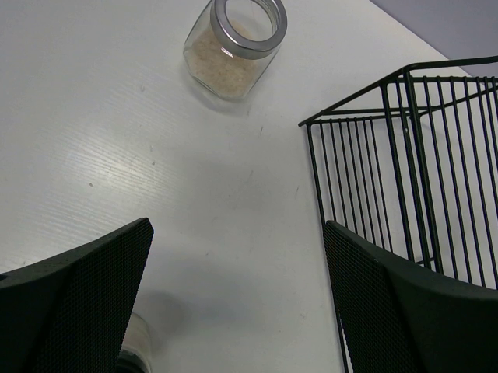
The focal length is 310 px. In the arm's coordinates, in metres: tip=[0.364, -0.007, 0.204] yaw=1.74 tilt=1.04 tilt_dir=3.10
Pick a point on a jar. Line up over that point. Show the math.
Jar: pixel (236, 36)
Where the gripper would land: (183, 224)
Gap right in the image ≈ 0.024 m
Gap up in the image ≈ 0.157 m
Image right, in the arm's axes = (cos(yaw), sin(yaw)) = (cos(1.74), sin(1.74)) = (-0.168, 0.986)
Image up, in the arm's axes = (-sin(yaw), cos(yaw)) = (-0.986, -0.168)
Move = gap right × image right + gap up × image up = 0.024 × (-0.168, 0.986) + 0.157 × (-0.986, -0.168) = (-0.159, -0.003) m
New position = tip + move = (0.364, -0.007) + (-0.159, -0.003) = (0.205, -0.010) m
Length of the move = √((-0.159)² + (-0.003)²) = 0.159 m
Lined up before moving (within 0.02 m)? 0.159 ≥ 0.02, so no
